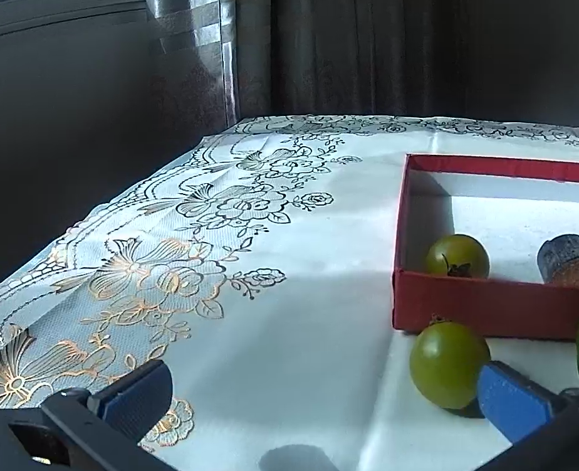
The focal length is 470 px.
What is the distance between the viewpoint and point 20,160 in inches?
25.35

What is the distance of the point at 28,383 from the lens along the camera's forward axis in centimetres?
19.9

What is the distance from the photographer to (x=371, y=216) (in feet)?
1.117

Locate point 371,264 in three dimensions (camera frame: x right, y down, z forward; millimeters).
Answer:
(50, 18, 280)

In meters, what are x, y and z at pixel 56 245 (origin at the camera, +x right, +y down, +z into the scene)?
(-0.189, 0.007, 0.344)

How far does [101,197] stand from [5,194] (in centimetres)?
17.2

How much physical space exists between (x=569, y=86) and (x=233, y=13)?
0.921 m

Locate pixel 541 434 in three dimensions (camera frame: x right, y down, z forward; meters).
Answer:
(0.047, 0.037, 0.072)

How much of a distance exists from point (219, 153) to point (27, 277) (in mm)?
282

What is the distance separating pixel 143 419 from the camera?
0.377 ft

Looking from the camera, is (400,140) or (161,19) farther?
(161,19)

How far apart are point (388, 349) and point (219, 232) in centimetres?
16.8

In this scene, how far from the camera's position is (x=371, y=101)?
934 millimetres

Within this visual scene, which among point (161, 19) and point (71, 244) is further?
point (161, 19)

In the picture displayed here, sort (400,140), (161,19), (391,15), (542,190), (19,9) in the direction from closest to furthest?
(542,190)
(400,140)
(19,9)
(161,19)
(391,15)

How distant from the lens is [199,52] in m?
0.695

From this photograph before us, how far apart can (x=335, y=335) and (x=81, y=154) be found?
643 millimetres

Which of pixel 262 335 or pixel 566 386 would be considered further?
pixel 262 335

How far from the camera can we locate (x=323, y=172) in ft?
1.439

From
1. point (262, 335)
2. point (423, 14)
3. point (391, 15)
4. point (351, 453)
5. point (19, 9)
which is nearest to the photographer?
point (351, 453)

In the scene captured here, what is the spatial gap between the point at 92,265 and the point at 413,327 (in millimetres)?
224

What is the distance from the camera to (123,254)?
31.2 cm

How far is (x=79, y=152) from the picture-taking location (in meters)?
0.713
